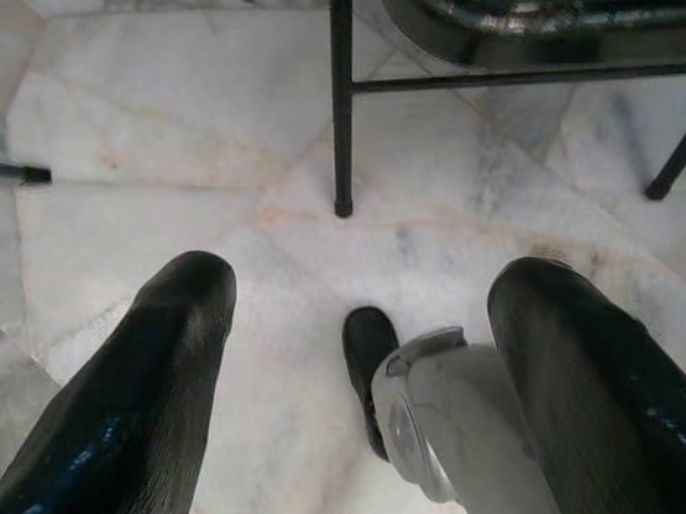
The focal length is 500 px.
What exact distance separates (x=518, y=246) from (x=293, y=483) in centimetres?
41.7

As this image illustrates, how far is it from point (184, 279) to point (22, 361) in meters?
0.67

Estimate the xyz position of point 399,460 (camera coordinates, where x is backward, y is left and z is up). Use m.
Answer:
(-0.366, -0.042, -0.151)

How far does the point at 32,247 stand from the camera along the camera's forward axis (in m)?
0.63

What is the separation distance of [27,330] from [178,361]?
0.68 meters

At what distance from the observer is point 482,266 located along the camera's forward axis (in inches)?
25.56

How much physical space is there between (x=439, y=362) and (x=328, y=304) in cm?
35.7

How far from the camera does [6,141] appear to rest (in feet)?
2.13

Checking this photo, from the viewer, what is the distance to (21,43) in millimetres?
668

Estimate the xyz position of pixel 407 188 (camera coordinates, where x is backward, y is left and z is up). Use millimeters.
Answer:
(-656, -85, 90)

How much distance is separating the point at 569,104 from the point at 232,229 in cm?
48.3

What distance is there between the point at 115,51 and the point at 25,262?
31.1 cm

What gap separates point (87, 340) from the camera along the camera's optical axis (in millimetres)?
620

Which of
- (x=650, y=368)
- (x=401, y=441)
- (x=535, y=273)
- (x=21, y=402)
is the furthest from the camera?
(x=21, y=402)

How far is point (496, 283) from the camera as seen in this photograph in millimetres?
105

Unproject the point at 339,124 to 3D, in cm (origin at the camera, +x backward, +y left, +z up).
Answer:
(-51.3, 0.4, 13.7)

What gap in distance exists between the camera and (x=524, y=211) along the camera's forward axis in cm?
66.0

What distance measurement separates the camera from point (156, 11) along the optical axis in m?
0.68

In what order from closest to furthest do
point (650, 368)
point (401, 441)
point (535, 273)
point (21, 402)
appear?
1. point (650, 368)
2. point (535, 273)
3. point (401, 441)
4. point (21, 402)

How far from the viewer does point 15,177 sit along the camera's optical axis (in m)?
0.60

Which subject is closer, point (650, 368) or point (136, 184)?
point (650, 368)

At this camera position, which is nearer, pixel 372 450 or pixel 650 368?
pixel 650 368

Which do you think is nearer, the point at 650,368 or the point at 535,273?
the point at 650,368
